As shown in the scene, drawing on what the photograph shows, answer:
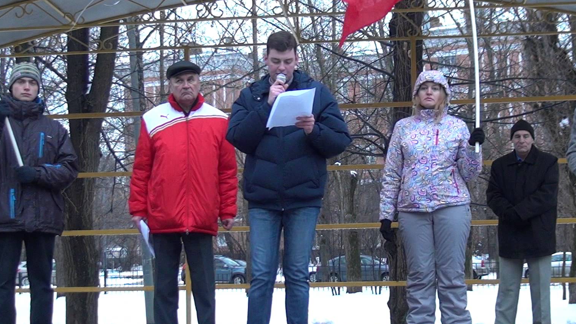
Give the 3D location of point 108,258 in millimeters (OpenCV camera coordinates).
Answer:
(-5398, 2911, 24274)

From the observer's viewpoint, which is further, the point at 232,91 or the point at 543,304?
the point at 232,91

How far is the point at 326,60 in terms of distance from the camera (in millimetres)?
18660

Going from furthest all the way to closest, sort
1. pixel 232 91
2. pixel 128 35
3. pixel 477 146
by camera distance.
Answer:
pixel 232 91 → pixel 128 35 → pixel 477 146

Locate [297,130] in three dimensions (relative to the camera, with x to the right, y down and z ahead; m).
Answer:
(0.05, -0.17, 4.41)

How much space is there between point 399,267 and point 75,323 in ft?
14.1

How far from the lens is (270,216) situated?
14.4 ft

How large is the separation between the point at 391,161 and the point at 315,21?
35.1 ft

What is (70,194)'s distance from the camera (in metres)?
10.2

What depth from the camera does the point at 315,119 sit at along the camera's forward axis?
4.44 meters

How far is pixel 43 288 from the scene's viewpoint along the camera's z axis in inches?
190

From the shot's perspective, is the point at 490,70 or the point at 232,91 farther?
the point at 232,91

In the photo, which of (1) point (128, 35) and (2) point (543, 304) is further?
(1) point (128, 35)

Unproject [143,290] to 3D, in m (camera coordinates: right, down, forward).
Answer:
(-1.29, 1.14, 7.18)

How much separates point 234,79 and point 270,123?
1528 centimetres

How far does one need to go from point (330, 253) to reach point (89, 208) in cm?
1236

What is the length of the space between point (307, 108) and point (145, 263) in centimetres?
1018

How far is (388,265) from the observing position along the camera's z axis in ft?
30.3

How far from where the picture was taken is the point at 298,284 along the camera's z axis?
4.35 meters

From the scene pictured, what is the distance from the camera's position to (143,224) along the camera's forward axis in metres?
4.91

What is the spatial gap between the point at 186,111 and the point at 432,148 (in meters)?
1.49

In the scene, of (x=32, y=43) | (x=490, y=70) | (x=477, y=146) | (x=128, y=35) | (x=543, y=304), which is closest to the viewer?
(x=477, y=146)

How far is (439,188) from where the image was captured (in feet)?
15.5
